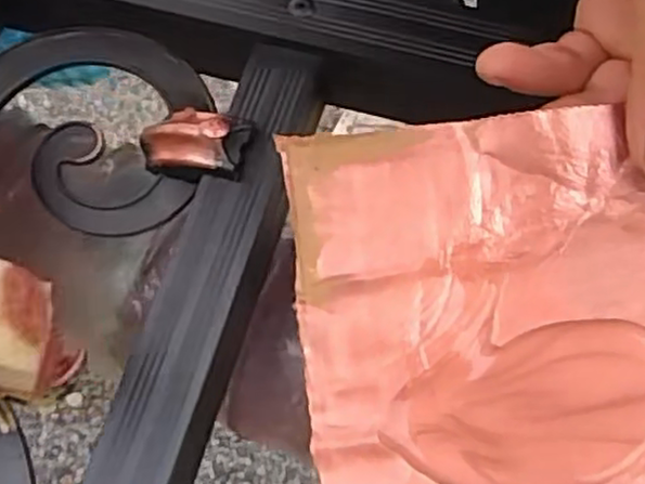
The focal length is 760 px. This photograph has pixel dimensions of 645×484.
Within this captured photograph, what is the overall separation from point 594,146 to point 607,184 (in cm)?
1.2

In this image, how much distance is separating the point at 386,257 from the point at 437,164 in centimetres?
3.1

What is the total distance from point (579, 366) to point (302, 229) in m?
0.086

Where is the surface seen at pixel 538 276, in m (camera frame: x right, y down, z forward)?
(0.061, 0.010, 0.210)

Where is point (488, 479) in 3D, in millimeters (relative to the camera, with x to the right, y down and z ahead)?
(43, 61, 192)

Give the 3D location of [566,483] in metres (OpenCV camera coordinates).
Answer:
(0.063, 0.062, 0.188)

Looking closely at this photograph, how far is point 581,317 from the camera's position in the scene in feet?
0.670

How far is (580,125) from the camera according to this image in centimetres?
21.2

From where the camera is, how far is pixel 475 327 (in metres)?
0.209

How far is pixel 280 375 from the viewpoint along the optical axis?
291mm

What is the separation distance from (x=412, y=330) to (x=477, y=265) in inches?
1.04

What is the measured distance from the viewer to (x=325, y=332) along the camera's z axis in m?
0.213

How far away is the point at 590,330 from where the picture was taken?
0.662 feet

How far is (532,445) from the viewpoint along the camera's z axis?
192mm

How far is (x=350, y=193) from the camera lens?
22.2 cm

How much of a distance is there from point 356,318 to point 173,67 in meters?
0.130

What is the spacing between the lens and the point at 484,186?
217 mm

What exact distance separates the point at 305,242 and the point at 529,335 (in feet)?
0.223
